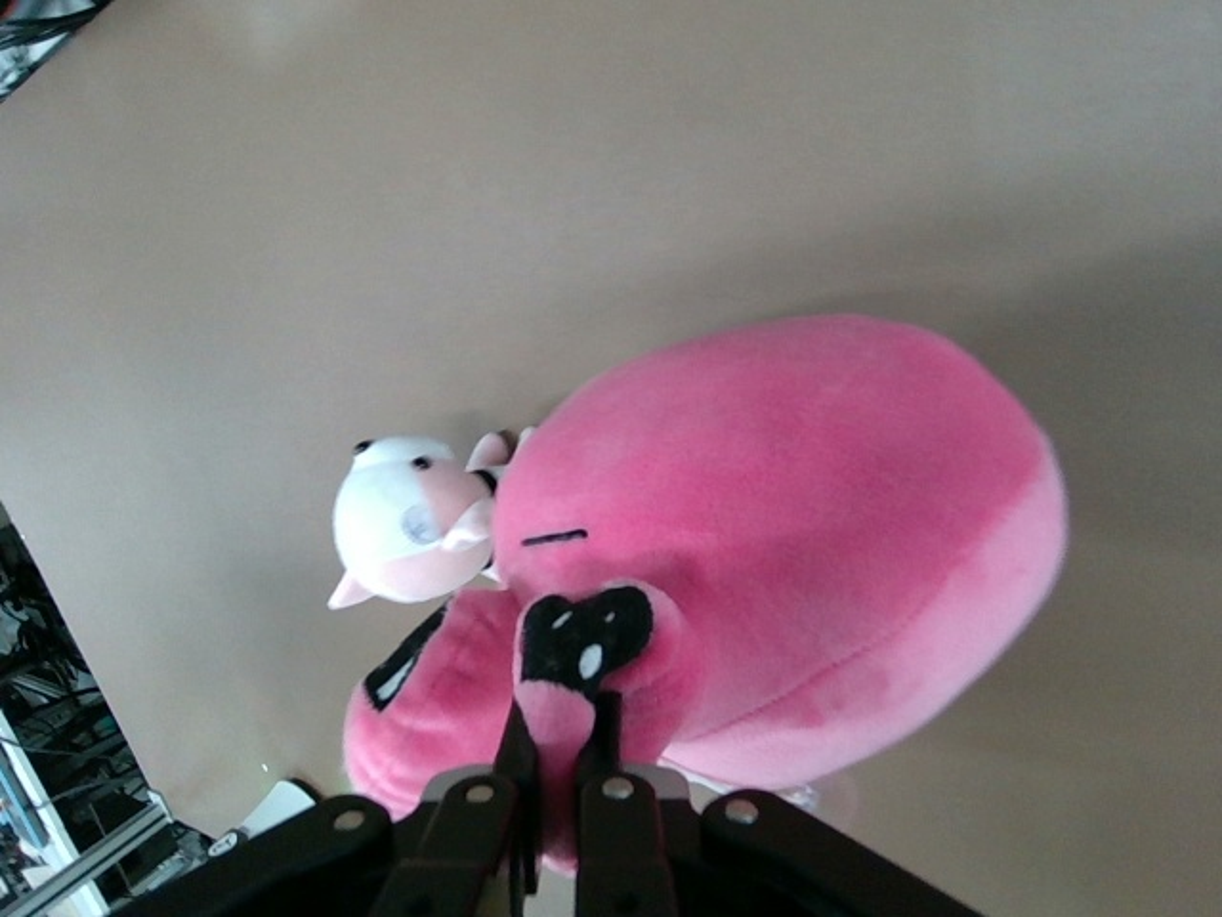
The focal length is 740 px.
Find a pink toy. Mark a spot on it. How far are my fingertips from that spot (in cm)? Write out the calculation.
Where the fingertips would meet: at (566, 730), depth ≈ 16.4 cm
Pink toy: at (783, 530), depth ≈ 19.3 cm
Forward = object depth - fingertip depth = 19.3 - 16.4 = 2.9 cm
Right of the fingertips ≈ 5.5 cm
Down from the fingertips ≈ -4.2 cm
Total distance = sqrt(forward^2 + right^2 + down^2) = sqrt(2.9^2 + 5.5^2 + (-4.2)^2) = 7.5 cm
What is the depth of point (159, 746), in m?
1.399
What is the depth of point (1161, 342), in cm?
34.7
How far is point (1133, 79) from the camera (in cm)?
31.9
